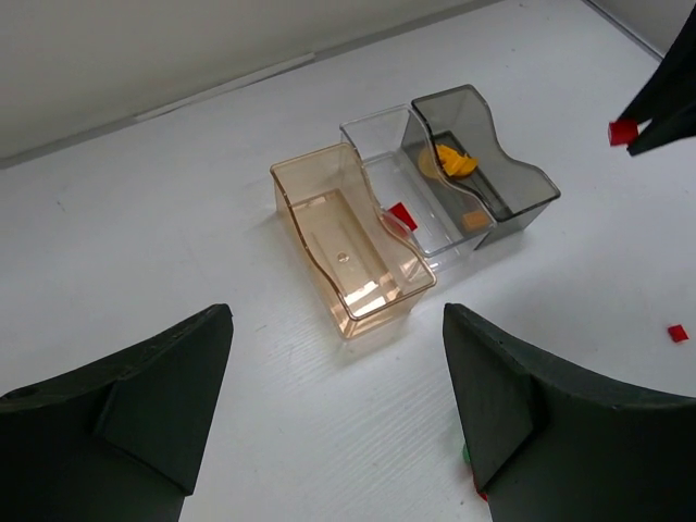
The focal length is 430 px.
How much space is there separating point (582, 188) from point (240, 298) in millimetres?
407

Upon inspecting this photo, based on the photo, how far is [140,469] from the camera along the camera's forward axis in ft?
0.29

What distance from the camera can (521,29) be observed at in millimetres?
626

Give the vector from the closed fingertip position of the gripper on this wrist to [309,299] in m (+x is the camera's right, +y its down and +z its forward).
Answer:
(-0.033, 0.014, 0.244)

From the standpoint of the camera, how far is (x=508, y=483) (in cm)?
8.9

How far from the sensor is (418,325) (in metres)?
0.40

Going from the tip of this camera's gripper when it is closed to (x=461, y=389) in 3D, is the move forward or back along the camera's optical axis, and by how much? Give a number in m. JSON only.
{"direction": "back", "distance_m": 0.024}

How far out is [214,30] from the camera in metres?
0.46

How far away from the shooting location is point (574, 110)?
55.9 cm

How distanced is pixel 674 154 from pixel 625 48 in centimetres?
20.8

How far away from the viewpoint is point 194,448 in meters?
0.12

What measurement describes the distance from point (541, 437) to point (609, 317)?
0.42 meters

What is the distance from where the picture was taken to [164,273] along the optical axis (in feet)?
1.27

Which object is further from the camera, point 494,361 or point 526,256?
point 526,256

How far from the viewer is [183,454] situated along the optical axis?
108 mm

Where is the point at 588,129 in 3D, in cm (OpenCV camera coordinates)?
(30.8, -17.7, 54.5)

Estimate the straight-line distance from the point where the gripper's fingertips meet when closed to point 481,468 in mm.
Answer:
67

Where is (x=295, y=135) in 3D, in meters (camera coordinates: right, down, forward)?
(-0.063, -0.149, 0.480)

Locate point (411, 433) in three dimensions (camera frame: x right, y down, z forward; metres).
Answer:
(0.050, 0.138, 0.352)

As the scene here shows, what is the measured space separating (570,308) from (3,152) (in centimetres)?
59.5

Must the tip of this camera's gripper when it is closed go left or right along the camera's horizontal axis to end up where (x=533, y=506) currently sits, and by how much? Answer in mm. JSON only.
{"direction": "right", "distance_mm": 40}

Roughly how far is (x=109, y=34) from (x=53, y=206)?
17.1 centimetres

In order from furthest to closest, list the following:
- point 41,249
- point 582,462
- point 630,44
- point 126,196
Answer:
point 630,44, point 126,196, point 41,249, point 582,462

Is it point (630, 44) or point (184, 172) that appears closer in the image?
point (184, 172)

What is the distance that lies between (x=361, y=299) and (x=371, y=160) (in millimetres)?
170

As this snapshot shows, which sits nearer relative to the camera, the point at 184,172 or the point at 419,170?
the point at 184,172

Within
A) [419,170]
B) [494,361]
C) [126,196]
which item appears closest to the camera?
[494,361]
